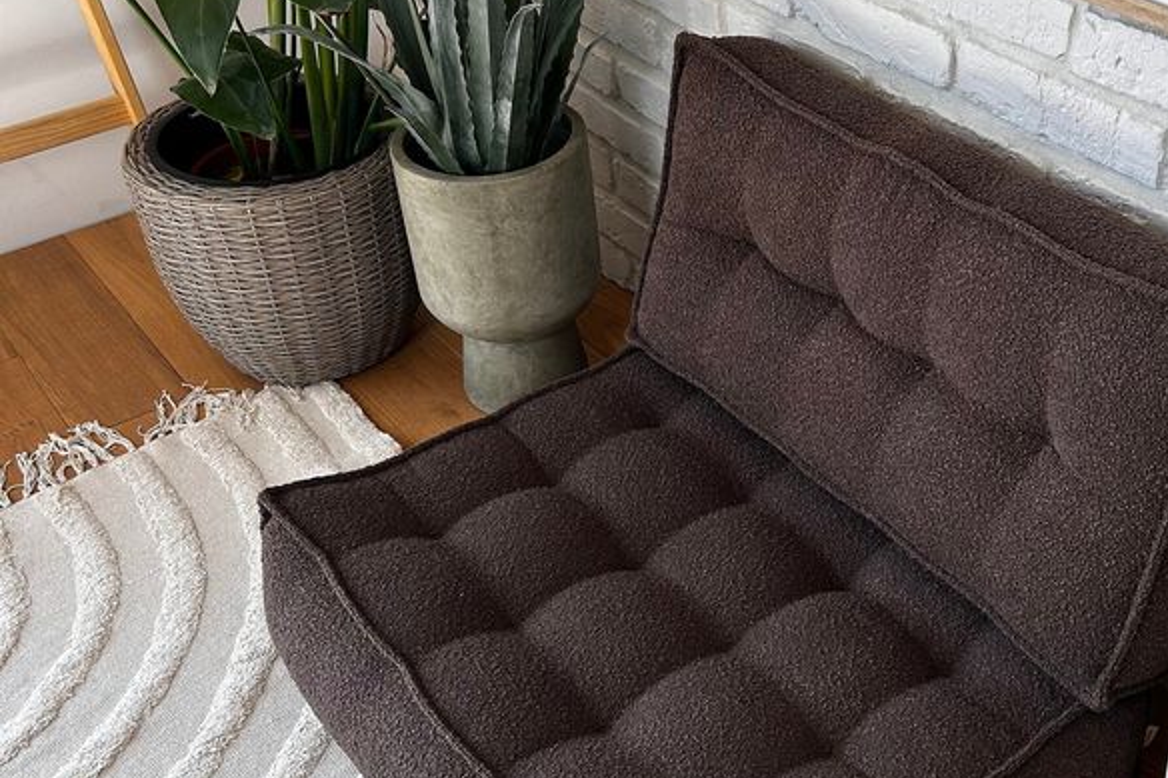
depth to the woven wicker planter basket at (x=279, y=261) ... 2.50 metres
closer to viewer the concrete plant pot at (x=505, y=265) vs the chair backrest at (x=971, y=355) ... the chair backrest
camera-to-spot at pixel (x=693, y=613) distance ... 1.99 metres
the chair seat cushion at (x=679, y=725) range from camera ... 1.86 metres
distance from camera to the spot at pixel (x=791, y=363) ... 2.07 metres
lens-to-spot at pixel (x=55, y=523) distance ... 2.44 metres
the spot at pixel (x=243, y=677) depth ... 2.22 metres
